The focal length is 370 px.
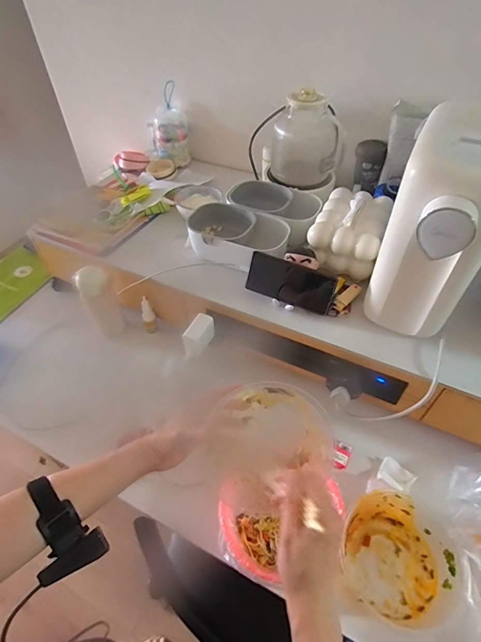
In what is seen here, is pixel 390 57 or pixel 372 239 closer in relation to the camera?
pixel 372 239

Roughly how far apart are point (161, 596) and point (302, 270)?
1013 mm

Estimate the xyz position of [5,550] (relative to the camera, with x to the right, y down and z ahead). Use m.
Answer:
(-0.227, 0.222, 0.355)

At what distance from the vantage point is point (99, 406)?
0.888m

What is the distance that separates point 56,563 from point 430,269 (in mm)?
604

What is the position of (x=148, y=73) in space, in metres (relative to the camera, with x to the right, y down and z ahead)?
(-0.308, -0.830, 1.233)

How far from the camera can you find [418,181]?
47.8 centimetres

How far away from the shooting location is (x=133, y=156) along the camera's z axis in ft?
3.422

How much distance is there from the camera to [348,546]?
574mm

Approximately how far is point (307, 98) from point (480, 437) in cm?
75.0

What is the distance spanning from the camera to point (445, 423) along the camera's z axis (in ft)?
2.153

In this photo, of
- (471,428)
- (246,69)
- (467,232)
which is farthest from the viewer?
(246,69)

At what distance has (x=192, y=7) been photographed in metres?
1.095

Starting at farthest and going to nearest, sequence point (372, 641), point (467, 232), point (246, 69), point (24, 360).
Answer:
point (246, 69) > point (24, 360) > point (372, 641) > point (467, 232)

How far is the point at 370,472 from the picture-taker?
65.8 centimetres

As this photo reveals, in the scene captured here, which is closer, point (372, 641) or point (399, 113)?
point (372, 641)

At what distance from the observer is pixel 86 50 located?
1125 mm

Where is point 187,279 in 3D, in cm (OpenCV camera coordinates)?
(-11.0, -8.5, 75.8)

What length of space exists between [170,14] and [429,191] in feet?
3.660

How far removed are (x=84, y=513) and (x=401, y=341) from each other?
550 mm

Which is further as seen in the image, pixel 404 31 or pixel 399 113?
pixel 404 31

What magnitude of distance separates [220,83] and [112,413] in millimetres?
901

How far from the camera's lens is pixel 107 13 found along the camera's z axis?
3.376 ft
